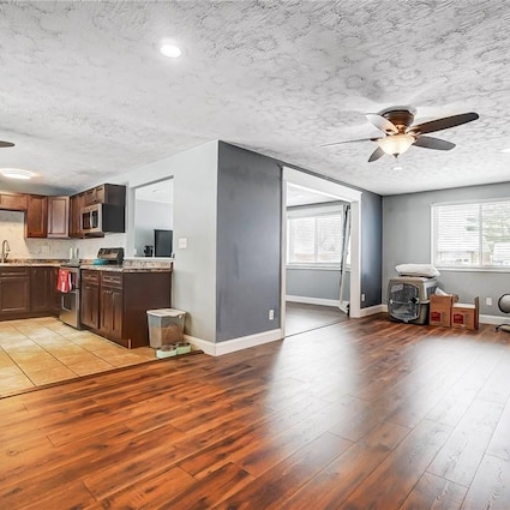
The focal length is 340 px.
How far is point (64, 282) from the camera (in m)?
5.363
